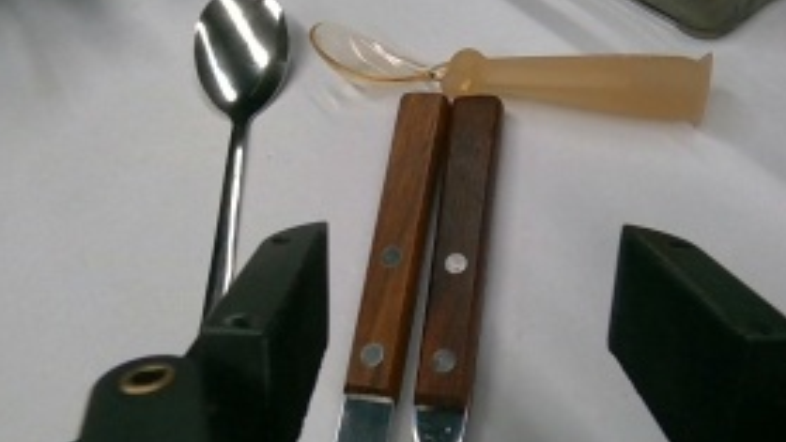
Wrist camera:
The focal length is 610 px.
(1) For a two-finger grasp, how wide is the knife handle located at (x=421, y=125) in mm?
Solution: Something like 15mm.
(2) Give the depth of the plastic spoon located at (x=655, y=88) relative to the camera. Use mm.
Solution: I'd say 177mm.
(3) Based on this photo, what's the distance between the plastic spoon located at (x=655, y=88) and the knife handle located at (x=421, y=125) in mm?
Solution: ~69mm
